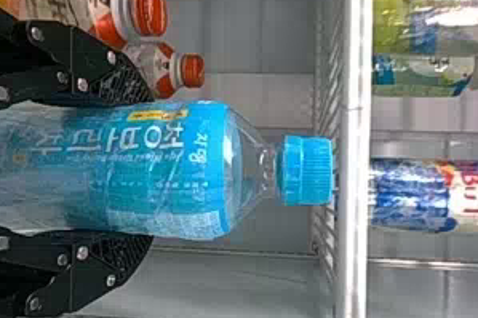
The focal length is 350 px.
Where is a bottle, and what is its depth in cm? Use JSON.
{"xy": [162, 170], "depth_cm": 13.7}
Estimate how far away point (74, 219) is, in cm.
15.2
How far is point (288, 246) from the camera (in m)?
0.521
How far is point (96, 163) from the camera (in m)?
0.142
